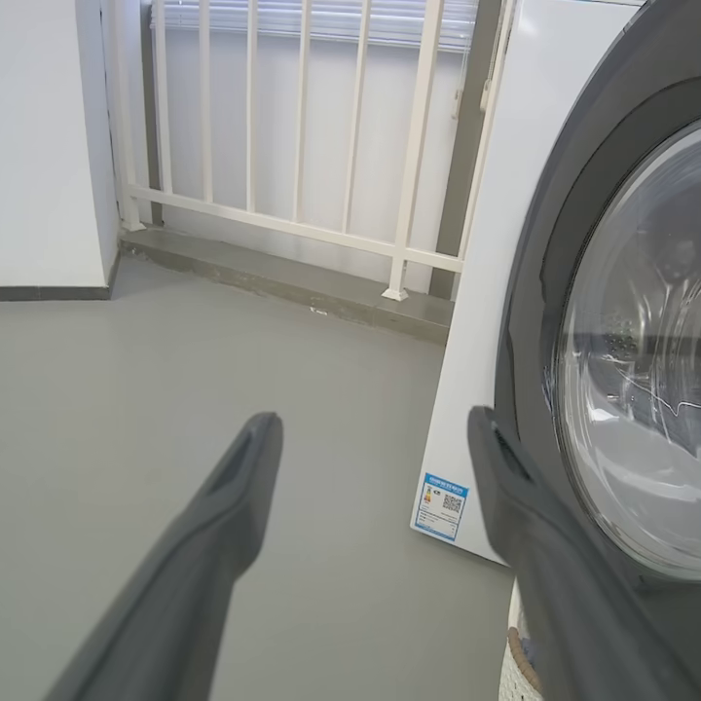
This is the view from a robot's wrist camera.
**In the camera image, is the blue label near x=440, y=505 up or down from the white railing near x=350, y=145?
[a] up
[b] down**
[b] down

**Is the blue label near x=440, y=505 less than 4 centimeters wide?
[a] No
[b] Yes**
[a] No

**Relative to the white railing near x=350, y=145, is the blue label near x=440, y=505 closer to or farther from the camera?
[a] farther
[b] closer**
[b] closer

